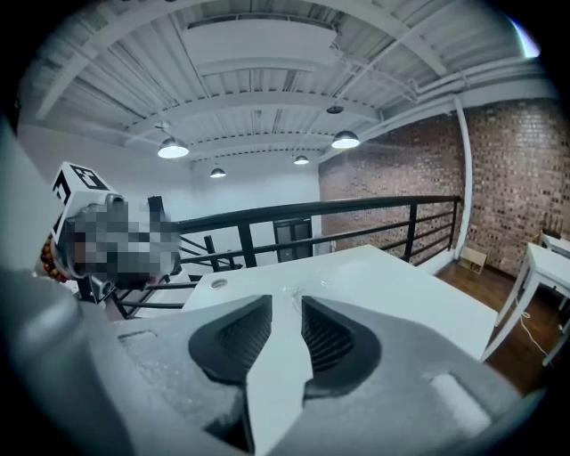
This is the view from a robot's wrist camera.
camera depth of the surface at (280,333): 25.7 cm
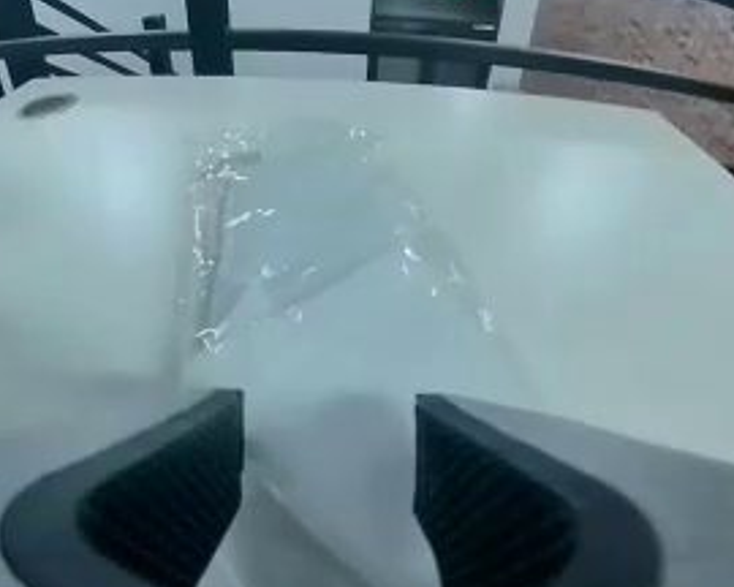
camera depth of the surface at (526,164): 31.6 cm
